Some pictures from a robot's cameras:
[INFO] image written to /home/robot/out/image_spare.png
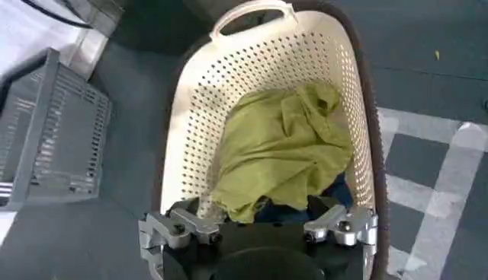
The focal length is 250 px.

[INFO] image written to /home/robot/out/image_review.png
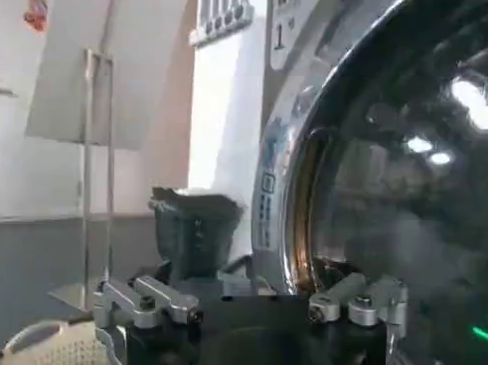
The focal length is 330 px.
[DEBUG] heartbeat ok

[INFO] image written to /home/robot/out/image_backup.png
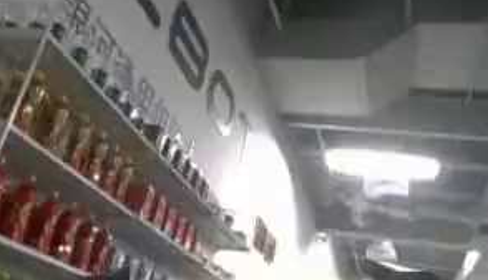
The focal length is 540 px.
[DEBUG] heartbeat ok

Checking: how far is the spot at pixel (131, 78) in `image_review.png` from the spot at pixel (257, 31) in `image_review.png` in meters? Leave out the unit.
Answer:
0.675
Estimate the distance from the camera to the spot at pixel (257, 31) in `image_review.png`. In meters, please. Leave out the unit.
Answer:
1.635
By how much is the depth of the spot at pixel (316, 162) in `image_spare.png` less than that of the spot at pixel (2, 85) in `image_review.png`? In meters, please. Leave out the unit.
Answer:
2.255
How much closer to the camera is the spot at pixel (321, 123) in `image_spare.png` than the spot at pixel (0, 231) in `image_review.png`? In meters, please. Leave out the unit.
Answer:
2.029
